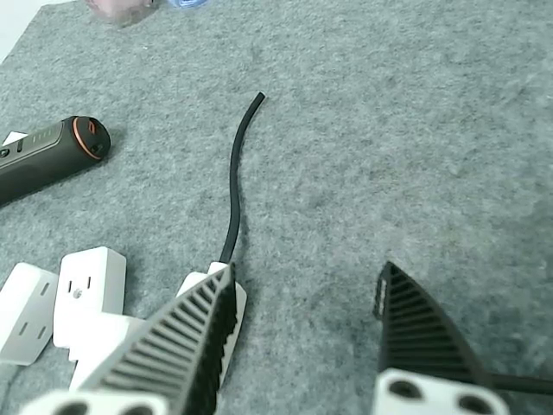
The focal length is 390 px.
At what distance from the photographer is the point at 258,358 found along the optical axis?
0.18m

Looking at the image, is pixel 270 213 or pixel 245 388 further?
pixel 270 213

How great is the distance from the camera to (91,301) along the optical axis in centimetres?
19.9

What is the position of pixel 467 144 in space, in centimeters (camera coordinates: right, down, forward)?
(9.9, -3.2, 20.2)

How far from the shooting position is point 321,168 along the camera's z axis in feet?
0.73

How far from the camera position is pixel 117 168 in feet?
0.92

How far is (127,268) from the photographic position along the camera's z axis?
229 mm

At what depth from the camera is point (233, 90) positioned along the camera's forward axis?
0.935 ft

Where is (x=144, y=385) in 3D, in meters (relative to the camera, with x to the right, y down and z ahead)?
(-0.026, 0.035, 0.077)

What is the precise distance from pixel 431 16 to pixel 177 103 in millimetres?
188

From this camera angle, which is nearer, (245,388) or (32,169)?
(245,388)

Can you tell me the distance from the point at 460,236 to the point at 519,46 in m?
0.13

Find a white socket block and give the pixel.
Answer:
[239, 300]

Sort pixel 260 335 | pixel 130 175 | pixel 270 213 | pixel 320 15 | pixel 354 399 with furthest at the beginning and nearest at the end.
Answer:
pixel 320 15, pixel 130 175, pixel 270 213, pixel 260 335, pixel 354 399

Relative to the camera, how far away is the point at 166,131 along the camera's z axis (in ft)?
0.93

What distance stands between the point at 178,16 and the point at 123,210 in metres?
0.21

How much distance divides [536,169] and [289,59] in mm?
174

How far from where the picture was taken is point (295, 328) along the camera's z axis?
0.18 metres
